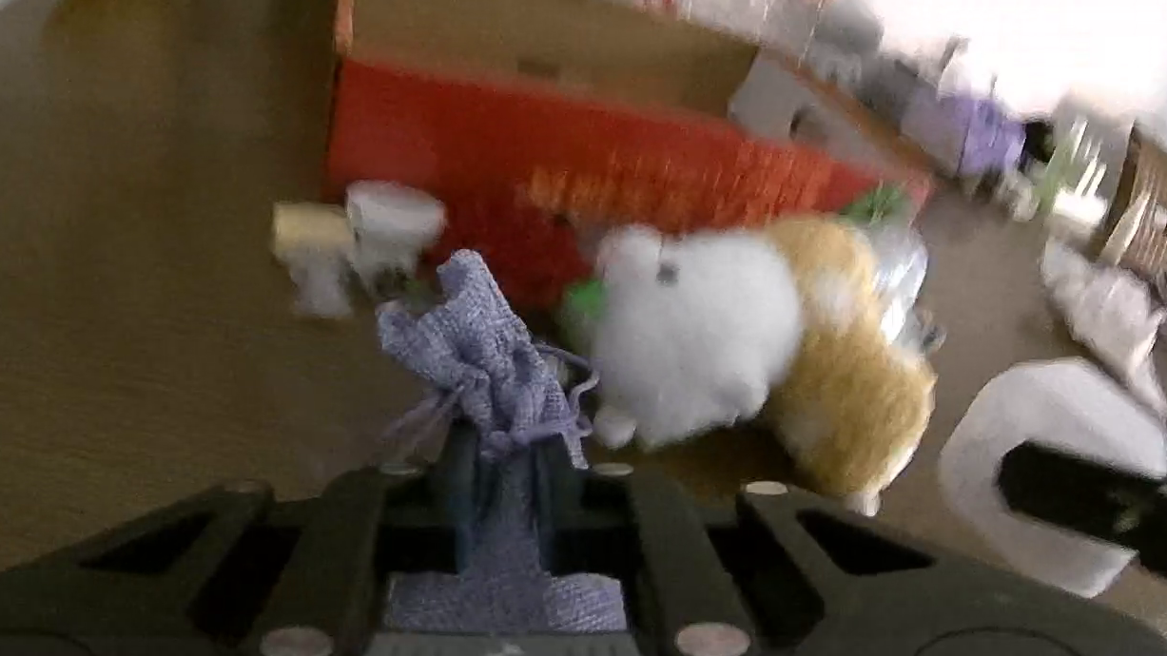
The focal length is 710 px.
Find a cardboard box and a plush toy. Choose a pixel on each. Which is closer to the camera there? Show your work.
Cardboard box: at (482, 82), depth ~ 26.2 cm
Plush toy: at (699, 327), depth ~ 19.5 cm
Compare the depths: 19.5 < 26.2
Answer: plush toy
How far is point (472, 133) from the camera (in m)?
0.273
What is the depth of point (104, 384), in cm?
19.5
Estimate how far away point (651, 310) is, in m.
0.197
